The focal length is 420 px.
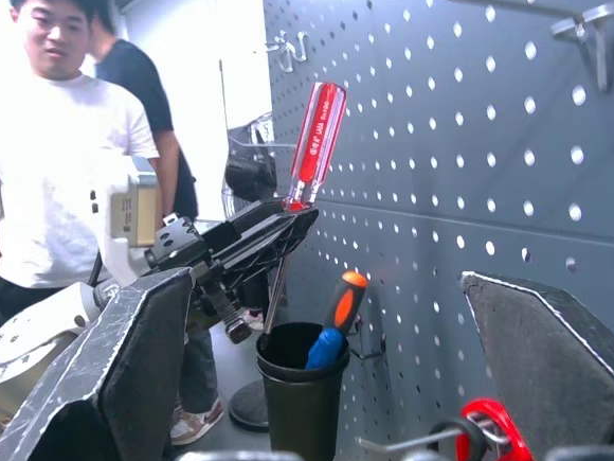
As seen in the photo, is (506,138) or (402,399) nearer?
(506,138)

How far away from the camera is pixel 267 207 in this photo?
282mm

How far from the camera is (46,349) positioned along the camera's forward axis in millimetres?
235

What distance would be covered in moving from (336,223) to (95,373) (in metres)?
0.383

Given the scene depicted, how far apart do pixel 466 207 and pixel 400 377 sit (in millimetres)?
175

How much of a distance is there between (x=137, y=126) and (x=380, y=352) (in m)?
0.856

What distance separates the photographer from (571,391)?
69 millimetres

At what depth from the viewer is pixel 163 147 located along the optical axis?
1114 mm

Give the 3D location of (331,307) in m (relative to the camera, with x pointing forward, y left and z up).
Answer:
(0.371, -0.022, -0.069)

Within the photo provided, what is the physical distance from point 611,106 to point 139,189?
8.47 inches

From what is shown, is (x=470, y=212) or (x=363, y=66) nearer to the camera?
(x=470, y=212)

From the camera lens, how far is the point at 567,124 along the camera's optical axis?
0.189 meters

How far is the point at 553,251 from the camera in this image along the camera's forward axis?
20.8 centimetres

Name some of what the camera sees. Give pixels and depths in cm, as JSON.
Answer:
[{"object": "orange-and-black screwdriver", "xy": [336, 318], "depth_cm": 36.5}, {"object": "pegboard", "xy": [492, 140], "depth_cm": 23.0}]

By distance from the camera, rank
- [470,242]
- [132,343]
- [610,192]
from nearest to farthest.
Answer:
[132,343], [610,192], [470,242]

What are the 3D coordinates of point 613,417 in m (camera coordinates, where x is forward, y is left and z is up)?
(0.062, -0.045, -0.028)

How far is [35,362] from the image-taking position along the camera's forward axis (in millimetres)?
229

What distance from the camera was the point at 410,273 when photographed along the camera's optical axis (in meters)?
0.326
